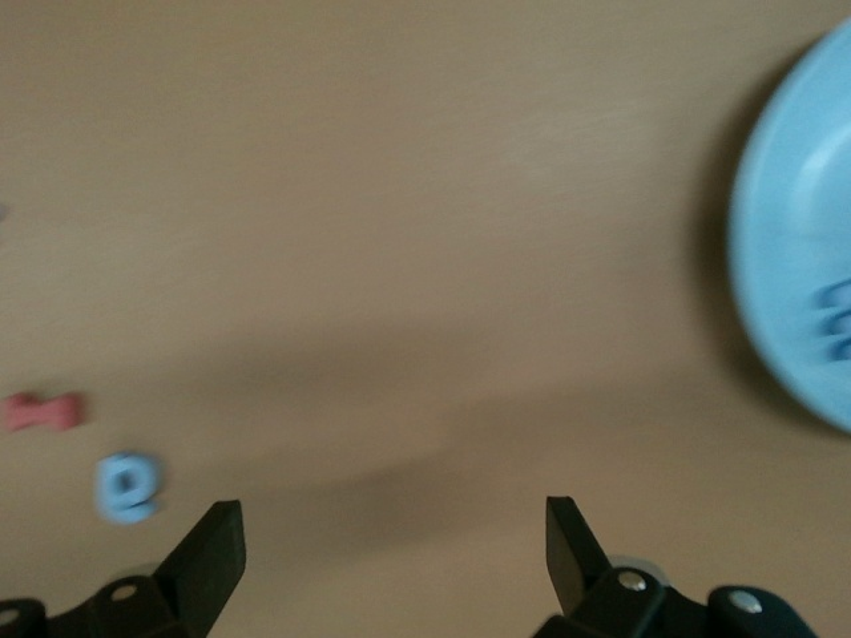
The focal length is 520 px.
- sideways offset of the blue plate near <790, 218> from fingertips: 177mm right
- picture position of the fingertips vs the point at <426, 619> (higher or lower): higher
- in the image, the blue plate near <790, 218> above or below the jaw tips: above
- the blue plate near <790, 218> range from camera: 232mm
